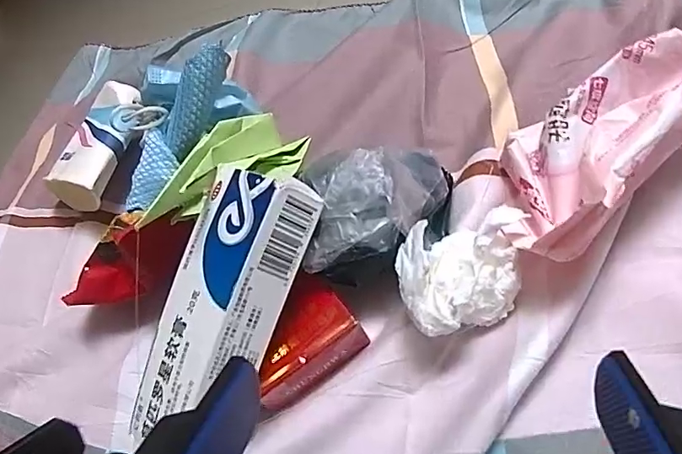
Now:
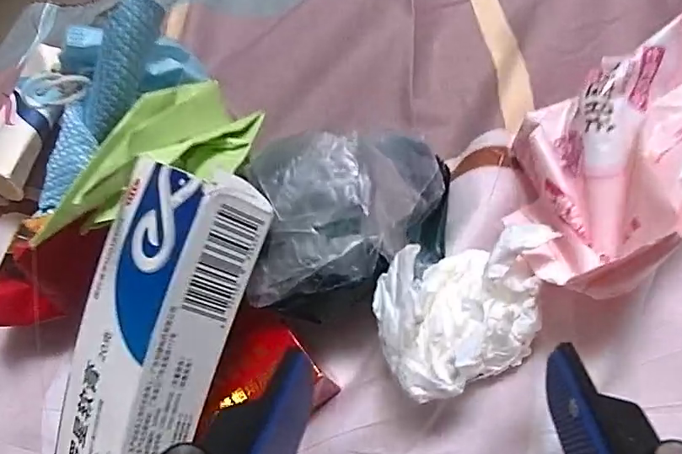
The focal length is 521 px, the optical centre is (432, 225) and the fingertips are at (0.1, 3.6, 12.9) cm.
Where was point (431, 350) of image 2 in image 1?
[436, 296]
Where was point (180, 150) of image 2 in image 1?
[249, 163]
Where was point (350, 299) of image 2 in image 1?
[378, 268]
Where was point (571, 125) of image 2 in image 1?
[541, 139]
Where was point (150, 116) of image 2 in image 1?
[225, 137]
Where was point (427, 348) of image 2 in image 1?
[434, 295]
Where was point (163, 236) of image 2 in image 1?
[243, 218]
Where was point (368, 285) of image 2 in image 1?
[392, 254]
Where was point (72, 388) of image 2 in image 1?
[160, 340]
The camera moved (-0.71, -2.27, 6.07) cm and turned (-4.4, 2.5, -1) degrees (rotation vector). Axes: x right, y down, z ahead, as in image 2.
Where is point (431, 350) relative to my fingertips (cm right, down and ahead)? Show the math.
Same point in image 1: (436, 296)
Lens distortion: small
Corrected for the turn = (436, 296) rotated by (4.4, -2.5, 1) degrees = (412, 255)
Parallax in y = 255 - 350 = -95 px
Pixels from centre = 255 - 225 = 30 px
Depth = (focal length * move down - pixels from centre * move ahead) / parallax = (521 * (-2.27) - 30 * 6.07) / (-95) = (-1182.67 - 182.1) / (-95) = -1364.77 / (-95) = 14.4 cm
Right of the camera = (x - centre x) * depth / focal length = (431 - 432) * 14.4 / 521 = 0.0 cm
Down from the camera = (y - centre y) * depth / focal length = (350 - 225) * 14.4 / 521 = 3.5 cm
From the fingertips = (right, down, depth) - fingertips = (0.0, 3.5, 14.4) - (0.1, 3.6, 12.9) = (-0.1, -0.1, 1.5) cm
Between the fingers? maybe
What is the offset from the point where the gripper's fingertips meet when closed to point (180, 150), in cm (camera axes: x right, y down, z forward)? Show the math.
Same point in image 1: (249, 163)
Lens distortion: too large to triangulate
Estimated depth ~ 17.0 cm
Right of the camera ~ -9.0 cm
Down from the camera ~ -2.7 cm
From the fingertips = (right, down, depth) - fingertips = (-9.0, -2.7, 17.0) - (0.1, 3.6, 12.9) = (-9.1, -6.3, 4.1) cm
Between the fingers? no
